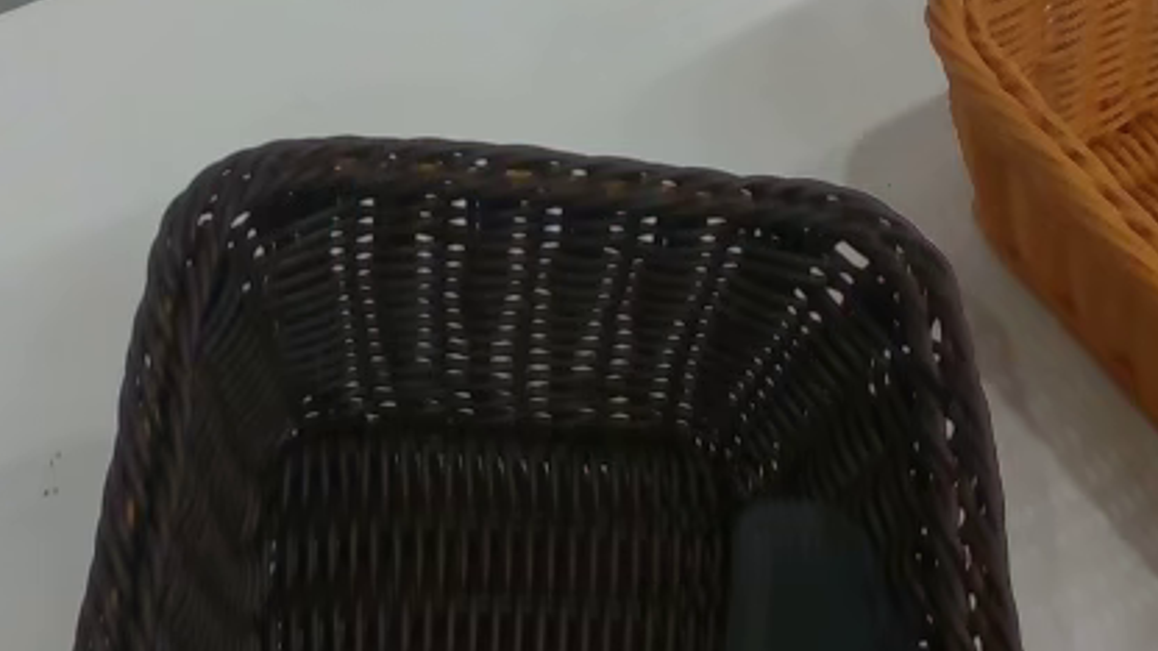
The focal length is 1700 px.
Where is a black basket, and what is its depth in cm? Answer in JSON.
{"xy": [549, 535], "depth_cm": 48.9}
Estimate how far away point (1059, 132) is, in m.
0.475
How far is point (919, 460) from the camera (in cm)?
41.4
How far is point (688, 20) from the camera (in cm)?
62.8
